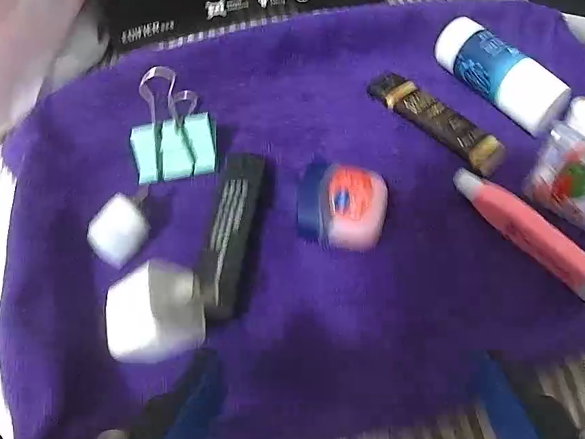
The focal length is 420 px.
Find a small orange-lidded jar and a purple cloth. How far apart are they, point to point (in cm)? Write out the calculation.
Small orange-lidded jar: pixel (346, 208), depth: about 16.5 cm
Purple cloth: pixel (360, 351), depth: about 15.7 cm
Gap across the image: about 5.6 cm
Depth gap = 16.5 - 15.7 = 0.8 cm
Total distance = sqrt(gap across the image^2 + depth gap^2) = sqrt(5.6^2 + 0.8^2) = 5.7 cm
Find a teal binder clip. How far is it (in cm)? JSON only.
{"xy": [175, 153], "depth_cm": 18.8}
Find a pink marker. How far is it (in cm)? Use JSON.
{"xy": [538, 238], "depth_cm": 16.9}
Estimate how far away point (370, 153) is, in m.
0.204
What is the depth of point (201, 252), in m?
0.163
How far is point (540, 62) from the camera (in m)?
0.232
